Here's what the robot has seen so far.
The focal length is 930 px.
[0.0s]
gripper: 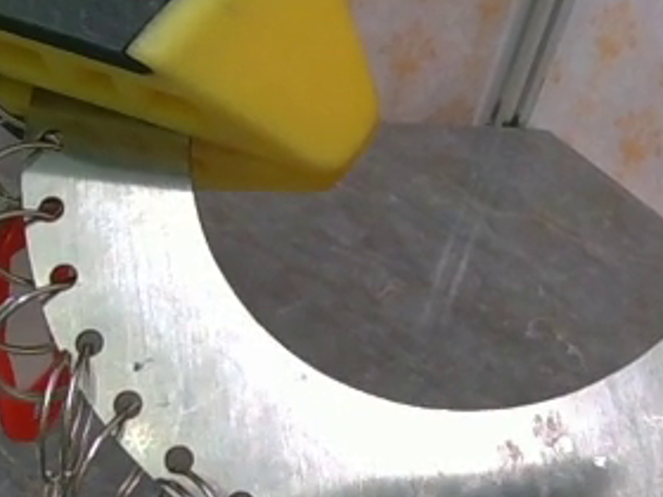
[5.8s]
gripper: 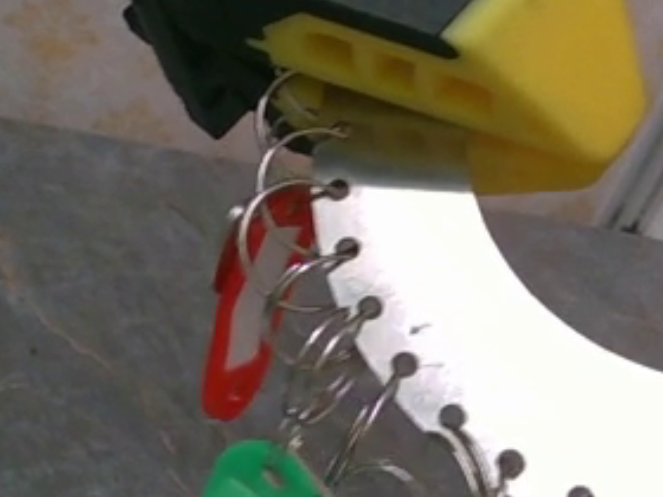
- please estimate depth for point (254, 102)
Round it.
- ~19 centimetres
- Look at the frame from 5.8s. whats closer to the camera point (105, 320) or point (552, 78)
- point (552, 78)
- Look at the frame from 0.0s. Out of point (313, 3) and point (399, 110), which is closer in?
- point (313, 3)
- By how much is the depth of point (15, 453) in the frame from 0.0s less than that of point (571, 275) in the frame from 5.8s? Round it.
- 34 centimetres
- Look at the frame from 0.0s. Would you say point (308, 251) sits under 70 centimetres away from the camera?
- yes
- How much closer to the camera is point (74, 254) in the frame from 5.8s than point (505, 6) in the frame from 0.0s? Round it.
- 35 centimetres
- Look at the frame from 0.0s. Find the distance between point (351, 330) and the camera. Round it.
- ~48 centimetres
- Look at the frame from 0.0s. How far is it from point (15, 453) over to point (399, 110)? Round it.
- ~57 centimetres
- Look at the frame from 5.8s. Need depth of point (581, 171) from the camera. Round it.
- ~16 centimetres
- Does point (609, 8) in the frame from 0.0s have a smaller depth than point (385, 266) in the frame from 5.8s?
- no
